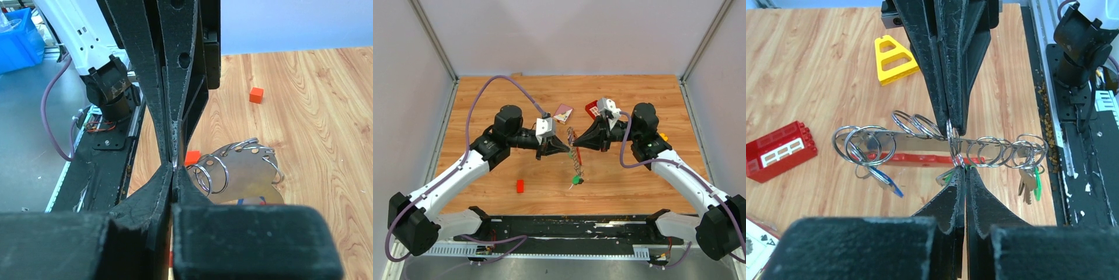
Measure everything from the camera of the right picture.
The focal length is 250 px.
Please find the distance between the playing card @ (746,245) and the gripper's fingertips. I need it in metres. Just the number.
0.397
